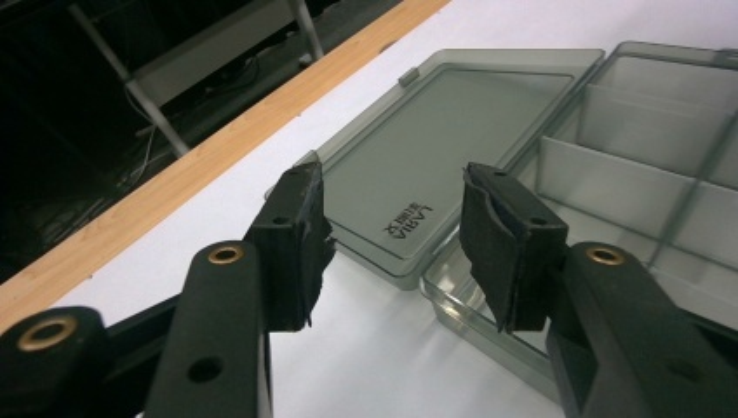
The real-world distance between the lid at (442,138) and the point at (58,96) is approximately 162.4 cm.
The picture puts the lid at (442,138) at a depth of 26.4 cm.
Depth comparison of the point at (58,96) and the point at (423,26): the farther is the point at (58,96).
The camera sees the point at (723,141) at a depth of 17.3 cm.
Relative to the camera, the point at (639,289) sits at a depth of 6.6 cm.
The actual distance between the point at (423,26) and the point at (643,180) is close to 29.5 cm.
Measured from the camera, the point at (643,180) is 16.3 cm away.
